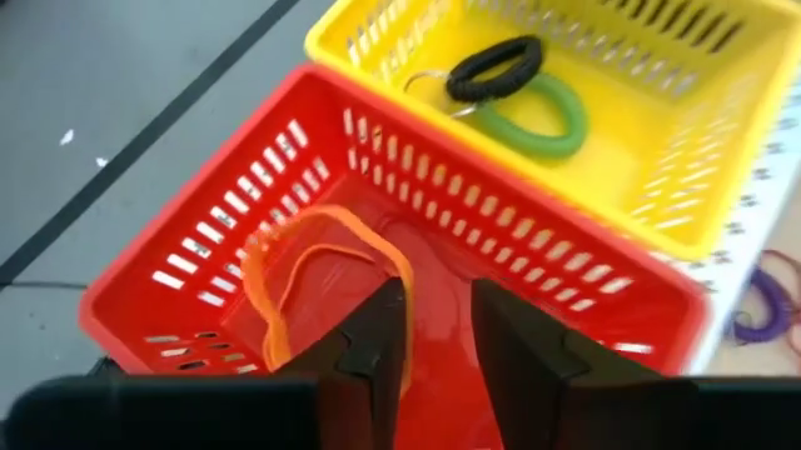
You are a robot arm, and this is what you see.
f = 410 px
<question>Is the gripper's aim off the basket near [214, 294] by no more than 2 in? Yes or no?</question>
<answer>No.</answer>
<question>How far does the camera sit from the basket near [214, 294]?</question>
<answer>6.4 in.</answer>
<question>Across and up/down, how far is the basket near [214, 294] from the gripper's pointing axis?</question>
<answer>Left: 3.4 in; down: 1.0 in.</answer>
